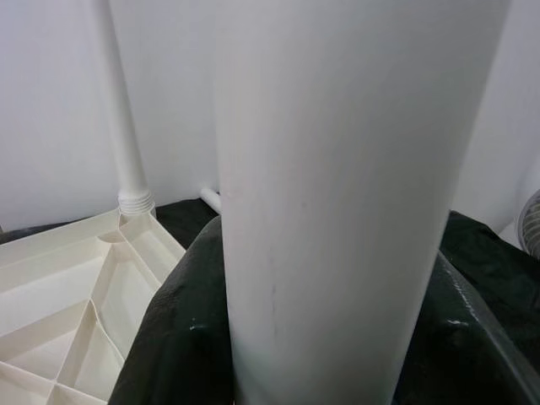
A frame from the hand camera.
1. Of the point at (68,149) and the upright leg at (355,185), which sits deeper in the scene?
point at (68,149)
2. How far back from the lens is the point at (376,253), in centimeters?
6
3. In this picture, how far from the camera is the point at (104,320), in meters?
0.37
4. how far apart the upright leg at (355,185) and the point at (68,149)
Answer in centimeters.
51
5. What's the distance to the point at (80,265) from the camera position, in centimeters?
44
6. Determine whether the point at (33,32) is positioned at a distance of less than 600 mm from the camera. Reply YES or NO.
YES.
